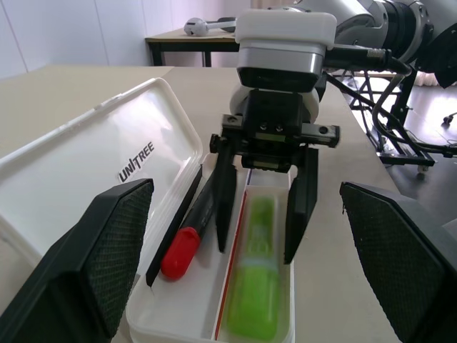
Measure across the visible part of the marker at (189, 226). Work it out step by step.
Physical size ~ 1.7 cm
Edge pixels: (182, 222), (203, 233)
Size in the image = sqrt((203 - 182)**2 + (233 - 222)**2) = 24 px
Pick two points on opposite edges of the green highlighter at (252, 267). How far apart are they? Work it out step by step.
Physical size ~ 2.5 cm
Edge pixels: (237, 266), (277, 269)
Size in the image = sqrt((277 - 237)**2 + (269 - 266)**2) = 40 px
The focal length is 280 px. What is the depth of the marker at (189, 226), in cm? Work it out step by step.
Distance = focal length * physical size / size in the image = 280 * 1.7 / 24 = 19.8 cm
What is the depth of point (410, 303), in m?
0.064
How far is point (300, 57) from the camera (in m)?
0.131
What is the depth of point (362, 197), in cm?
8.7
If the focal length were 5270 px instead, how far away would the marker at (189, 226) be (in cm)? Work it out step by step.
Distance = focal length * physical size / size in the image = 5270 * 1.7 / 24 = 373.3 cm
